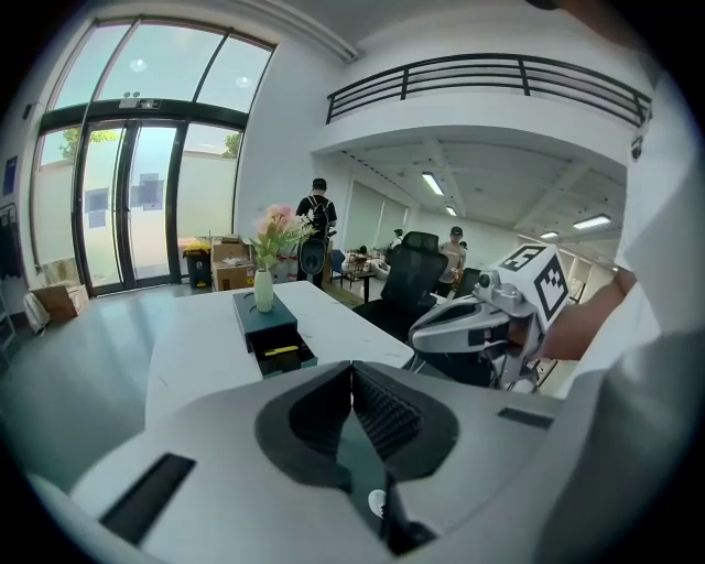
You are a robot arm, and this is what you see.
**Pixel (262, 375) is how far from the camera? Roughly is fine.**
~0.3 m.

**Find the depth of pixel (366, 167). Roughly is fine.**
~3.6 m.

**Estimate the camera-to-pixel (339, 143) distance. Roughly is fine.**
~2.2 m.

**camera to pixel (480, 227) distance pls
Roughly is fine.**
~4.3 m.

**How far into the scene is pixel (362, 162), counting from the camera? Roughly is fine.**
~3.4 m.

